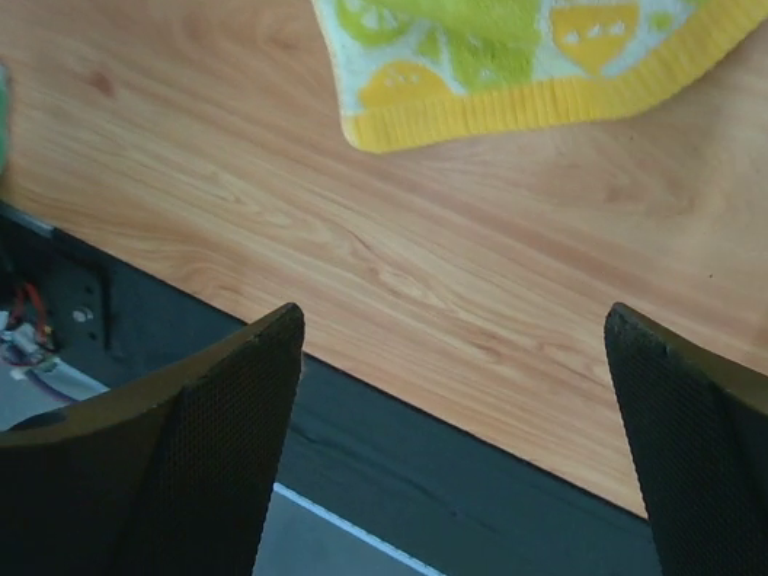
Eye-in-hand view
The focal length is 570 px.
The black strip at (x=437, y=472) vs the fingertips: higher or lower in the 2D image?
lower
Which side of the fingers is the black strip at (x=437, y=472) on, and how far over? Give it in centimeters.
1.2 cm to the left
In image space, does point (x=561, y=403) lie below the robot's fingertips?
yes
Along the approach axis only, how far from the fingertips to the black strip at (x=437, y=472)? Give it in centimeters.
approximately 2.7 cm
